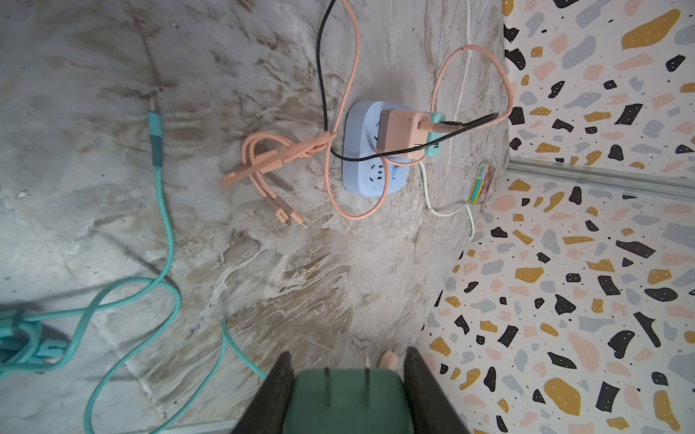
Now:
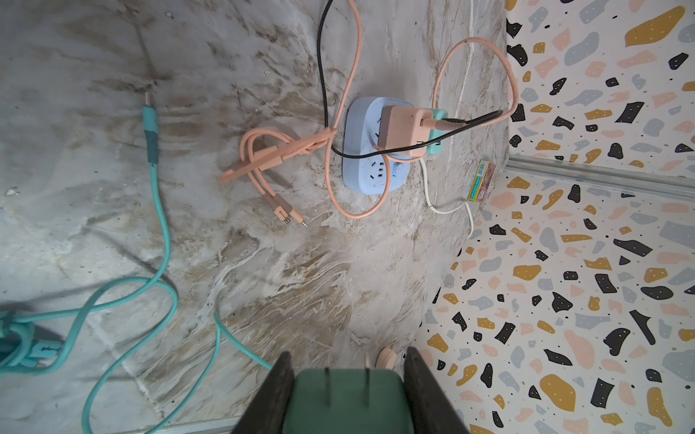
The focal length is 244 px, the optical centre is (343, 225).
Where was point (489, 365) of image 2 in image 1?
[492, 368]
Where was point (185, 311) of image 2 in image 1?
[188, 312]
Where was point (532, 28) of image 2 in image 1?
[529, 32]
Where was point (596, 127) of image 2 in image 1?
[596, 129]
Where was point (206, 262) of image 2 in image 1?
[209, 263]
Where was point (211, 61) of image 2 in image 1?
[213, 68]
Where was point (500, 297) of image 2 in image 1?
[502, 300]
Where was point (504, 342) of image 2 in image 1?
[507, 345]
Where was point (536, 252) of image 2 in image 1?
[538, 254]
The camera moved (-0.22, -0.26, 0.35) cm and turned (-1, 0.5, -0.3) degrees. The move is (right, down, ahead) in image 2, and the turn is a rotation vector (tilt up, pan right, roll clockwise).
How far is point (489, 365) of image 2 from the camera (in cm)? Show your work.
Same point in image 1: (492, 368)
Lens distortion: small, but non-square pixels can throw off triangulation
Estimated depth ≈ 60.8 cm
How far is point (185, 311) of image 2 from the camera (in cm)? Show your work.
Same point in image 1: (188, 312)
Lens distortion: small
Without the rotation = (188, 312) rotated by (1, -0.5, 0.3) degrees = (185, 307)
Shift in y = 307 − 311 = -4 px, too small to triangulate
Estimated depth ≈ 21.1 cm
